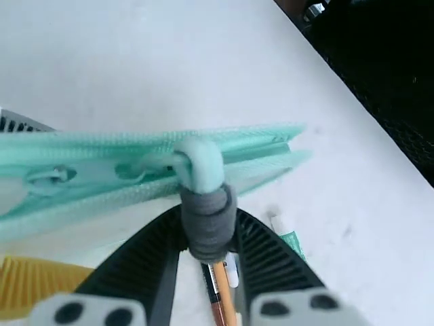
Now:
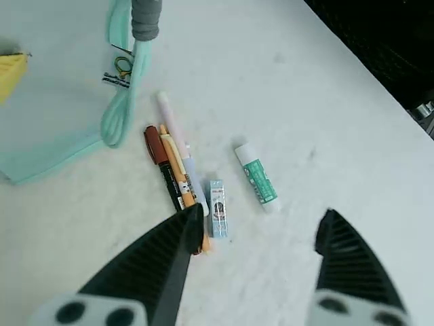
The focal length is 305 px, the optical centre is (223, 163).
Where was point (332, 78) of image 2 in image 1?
[370, 157]
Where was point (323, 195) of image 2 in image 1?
[358, 280]
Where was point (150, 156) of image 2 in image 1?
hidden
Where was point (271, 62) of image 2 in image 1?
[311, 134]
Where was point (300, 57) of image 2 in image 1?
[339, 132]
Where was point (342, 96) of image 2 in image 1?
[379, 176]
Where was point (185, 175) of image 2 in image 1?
hidden
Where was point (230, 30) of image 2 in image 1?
[274, 100]
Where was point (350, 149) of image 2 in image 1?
[386, 231]
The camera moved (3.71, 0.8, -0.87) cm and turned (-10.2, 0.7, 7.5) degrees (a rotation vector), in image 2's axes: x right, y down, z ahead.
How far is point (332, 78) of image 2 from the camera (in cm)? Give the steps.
Same point in image 1: (370, 157)
Lens distortion: small
Corrected for the turn = (370, 157) rotated by (10.2, -0.7, -7.5) degrees = (363, 83)
Parallax in x = 363 - 332 = 31 px
Pixels from centre = 363 - 223 = 140 px
Depth = (focal length * move right - pixels from centre * move ahead) / parallax = (305 * 3.71 - 140 * (-0.87)) / 31 = (1131.55 - (-121.8)) / 31 = 1253.35 / 31 = 40.4 cm
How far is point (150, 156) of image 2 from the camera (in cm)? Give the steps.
Same point in image 1: hidden, so can't triangulate
Depth by eye ~ 32.1 cm
